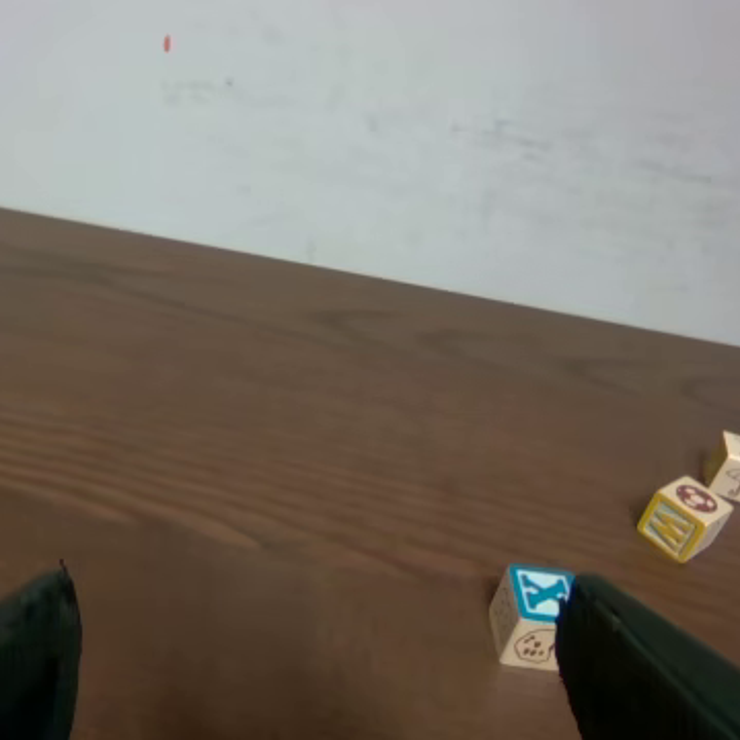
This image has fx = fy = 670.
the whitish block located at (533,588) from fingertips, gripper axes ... Right: 9 centimeters, down: 14 centimeters, forward: 14 centimeters
